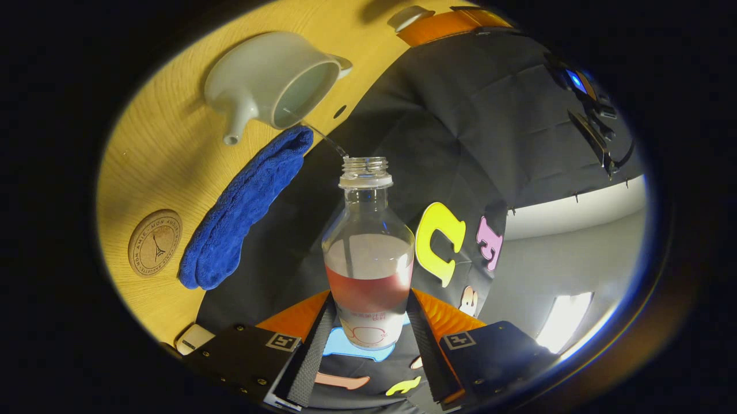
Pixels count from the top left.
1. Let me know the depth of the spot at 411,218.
around 65.9 cm
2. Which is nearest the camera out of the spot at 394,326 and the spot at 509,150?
the spot at 394,326
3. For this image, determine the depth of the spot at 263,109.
around 6.5 cm
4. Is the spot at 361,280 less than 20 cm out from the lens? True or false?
true
